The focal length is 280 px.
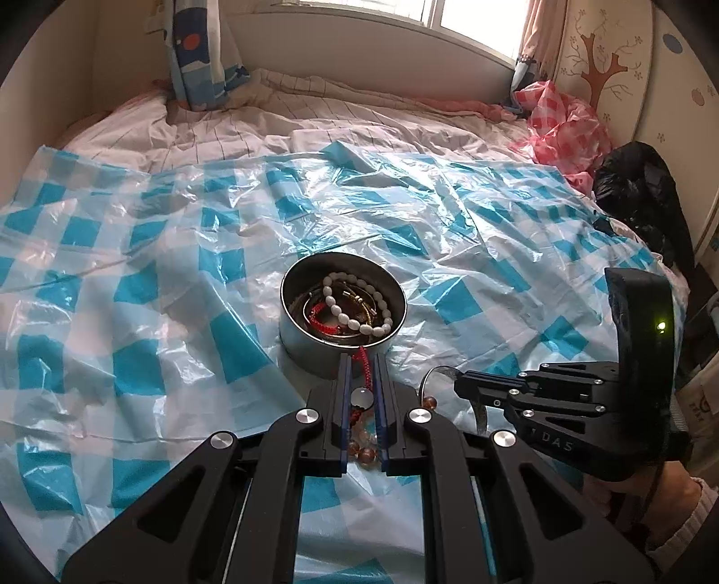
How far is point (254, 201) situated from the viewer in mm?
373

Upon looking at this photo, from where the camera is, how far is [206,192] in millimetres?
370

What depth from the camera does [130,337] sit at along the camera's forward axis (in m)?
0.184

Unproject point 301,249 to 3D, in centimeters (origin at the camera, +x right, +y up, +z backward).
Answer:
(-6.2, 4.7, -29.9)

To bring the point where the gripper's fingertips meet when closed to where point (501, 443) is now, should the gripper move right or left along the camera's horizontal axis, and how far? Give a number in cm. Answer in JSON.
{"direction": "right", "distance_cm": 4.0}

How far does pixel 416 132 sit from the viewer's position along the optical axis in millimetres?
689

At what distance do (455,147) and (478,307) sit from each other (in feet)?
2.274

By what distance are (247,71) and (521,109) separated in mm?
1227

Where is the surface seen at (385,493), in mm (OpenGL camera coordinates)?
(18, -126, -140)

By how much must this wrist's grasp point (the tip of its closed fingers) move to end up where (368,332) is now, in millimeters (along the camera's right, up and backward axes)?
(9, 4, -85)

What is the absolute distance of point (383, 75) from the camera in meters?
0.855

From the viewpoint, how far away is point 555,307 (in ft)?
0.942

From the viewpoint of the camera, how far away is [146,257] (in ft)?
0.829

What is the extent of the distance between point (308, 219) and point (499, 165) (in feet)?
2.089

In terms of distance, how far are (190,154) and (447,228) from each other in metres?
0.517

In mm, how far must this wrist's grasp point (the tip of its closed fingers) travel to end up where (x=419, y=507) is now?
110

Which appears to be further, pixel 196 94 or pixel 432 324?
pixel 196 94

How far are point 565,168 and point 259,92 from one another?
1.154 meters

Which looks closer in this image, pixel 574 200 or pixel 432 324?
pixel 432 324

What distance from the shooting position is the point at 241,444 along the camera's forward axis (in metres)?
0.068

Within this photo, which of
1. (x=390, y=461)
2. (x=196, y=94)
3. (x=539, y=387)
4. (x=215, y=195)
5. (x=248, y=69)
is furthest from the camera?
(x=248, y=69)

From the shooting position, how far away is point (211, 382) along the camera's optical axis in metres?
0.184

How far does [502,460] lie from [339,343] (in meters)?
0.162

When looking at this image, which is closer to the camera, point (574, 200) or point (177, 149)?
point (177, 149)

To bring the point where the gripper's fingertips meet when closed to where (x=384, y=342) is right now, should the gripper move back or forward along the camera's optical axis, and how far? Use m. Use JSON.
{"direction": "forward", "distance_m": 0.061}

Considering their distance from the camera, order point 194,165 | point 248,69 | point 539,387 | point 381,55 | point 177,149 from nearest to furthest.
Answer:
1. point 539,387
2. point 194,165
3. point 177,149
4. point 248,69
5. point 381,55

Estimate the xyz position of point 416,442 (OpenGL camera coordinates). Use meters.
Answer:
(0.017, -0.043, -0.070)
